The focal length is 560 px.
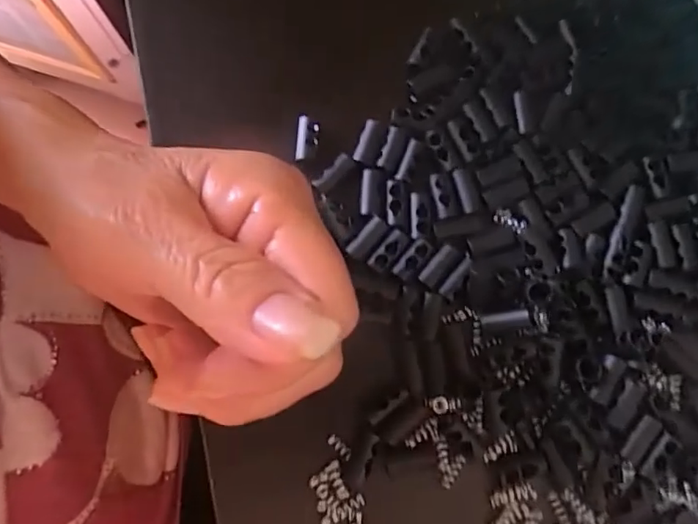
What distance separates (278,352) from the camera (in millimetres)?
128

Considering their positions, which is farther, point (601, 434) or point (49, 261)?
point (49, 261)

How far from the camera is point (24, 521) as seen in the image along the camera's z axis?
0.265m

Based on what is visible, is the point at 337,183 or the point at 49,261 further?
the point at 49,261

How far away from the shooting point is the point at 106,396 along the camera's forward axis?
0.296 metres

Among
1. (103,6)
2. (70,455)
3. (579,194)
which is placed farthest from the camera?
(103,6)

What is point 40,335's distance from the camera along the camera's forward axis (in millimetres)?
280

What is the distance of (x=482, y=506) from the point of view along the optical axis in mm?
205

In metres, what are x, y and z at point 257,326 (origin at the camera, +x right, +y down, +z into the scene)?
(-0.021, 0.015, 0.129)

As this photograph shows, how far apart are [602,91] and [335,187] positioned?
0.378ft

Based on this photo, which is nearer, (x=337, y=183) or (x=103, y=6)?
(x=337, y=183)

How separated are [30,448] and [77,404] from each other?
0.028 metres

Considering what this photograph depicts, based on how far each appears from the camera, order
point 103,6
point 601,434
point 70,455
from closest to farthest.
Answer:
point 601,434
point 70,455
point 103,6

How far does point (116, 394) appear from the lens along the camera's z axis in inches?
11.84

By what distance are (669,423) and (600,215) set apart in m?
0.079

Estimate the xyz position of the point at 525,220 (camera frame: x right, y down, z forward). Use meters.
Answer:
(0.068, -0.016, 0.215)

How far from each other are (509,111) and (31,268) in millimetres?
244

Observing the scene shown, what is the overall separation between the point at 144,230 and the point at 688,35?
229mm

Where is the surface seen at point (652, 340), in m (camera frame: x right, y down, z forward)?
(0.112, 0.029, 0.204)

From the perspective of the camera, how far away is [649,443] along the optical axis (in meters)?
0.196

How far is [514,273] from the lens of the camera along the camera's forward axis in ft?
0.672

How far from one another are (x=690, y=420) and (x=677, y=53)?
0.147 meters

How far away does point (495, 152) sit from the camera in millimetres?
221
